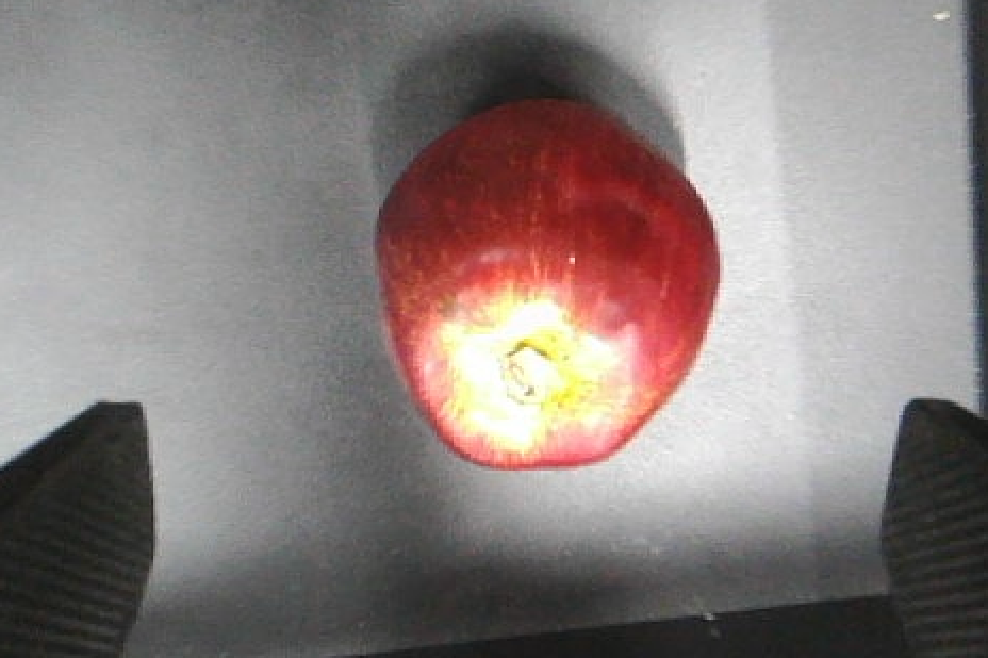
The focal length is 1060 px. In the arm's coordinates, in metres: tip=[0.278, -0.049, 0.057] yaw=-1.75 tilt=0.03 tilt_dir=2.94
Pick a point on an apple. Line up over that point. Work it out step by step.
Apple: pixel (550, 250)
Spot straight below the gripper: (521, 210)
Error right in the picture ≈ 0.006 m
Error up in the picture ≈ -0.005 m
Picture right, in the arm's axes = (cos(yaw), sin(yaw)) = (cos(-1.75), sin(-1.75)) = (-0.178, -0.984)
Picture up, in the arm's axes = (-sin(yaw), cos(yaw)) = (0.984, -0.178)
Move = error right · picture right + error up · picture up = 0.006 · (-0.178, -0.984) + (-0.005) · (0.984, -0.178) = (-0.006, -0.005) m
New position = tip + move = (0.278, -0.049) + (-0.006, -0.005) = (0.272, -0.054) m
Distance to move = √((-0.006)² + (-0.005)²) = 0.008 m
Lined up before moving (within 0.02 m)? 0.008 < 0.02, so yes
